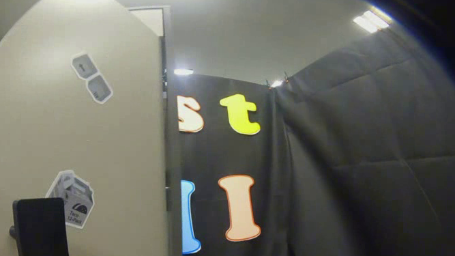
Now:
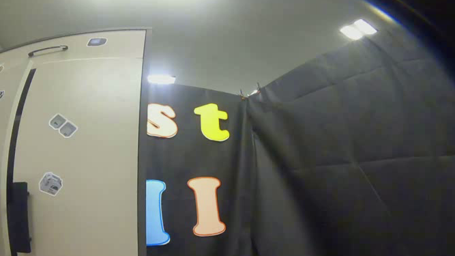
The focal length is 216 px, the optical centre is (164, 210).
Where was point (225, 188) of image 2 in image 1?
[259, 187]
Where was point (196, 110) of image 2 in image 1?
[222, 101]
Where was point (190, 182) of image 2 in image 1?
[221, 181]
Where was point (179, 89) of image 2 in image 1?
[200, 79]
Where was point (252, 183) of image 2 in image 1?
[287, 181]
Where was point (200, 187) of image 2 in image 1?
[232, 186]
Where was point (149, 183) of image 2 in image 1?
[182, 184]
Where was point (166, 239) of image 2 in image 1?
[197, 247]
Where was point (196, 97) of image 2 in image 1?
[221, 88]
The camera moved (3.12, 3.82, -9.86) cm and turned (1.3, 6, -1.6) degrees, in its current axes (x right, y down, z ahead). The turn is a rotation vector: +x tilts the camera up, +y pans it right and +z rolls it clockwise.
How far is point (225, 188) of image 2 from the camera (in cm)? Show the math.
In image 1: (259, 187)
Lens distortion: too large to triangulate
Depth ≈ 107.4 cm
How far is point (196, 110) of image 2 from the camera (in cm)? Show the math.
In image 1: (222, 101)
Lens distortion: too large to triangulate
Depth ≈ 108.0 cm
